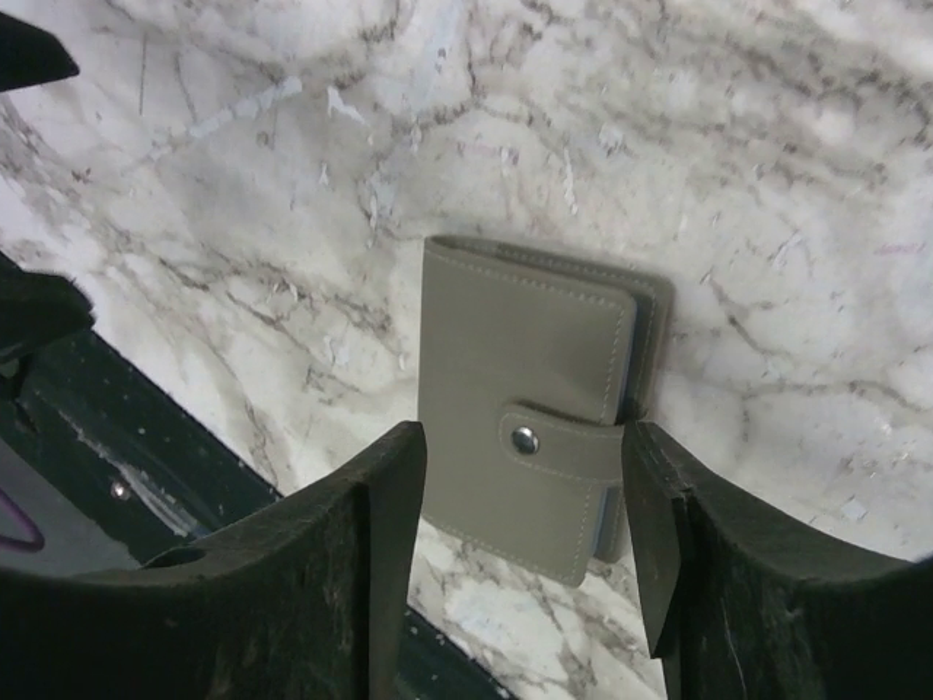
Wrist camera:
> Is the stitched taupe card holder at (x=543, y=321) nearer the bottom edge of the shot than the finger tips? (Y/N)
N
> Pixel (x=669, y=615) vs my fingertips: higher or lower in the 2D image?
lower
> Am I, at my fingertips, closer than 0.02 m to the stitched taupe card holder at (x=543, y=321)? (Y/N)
N
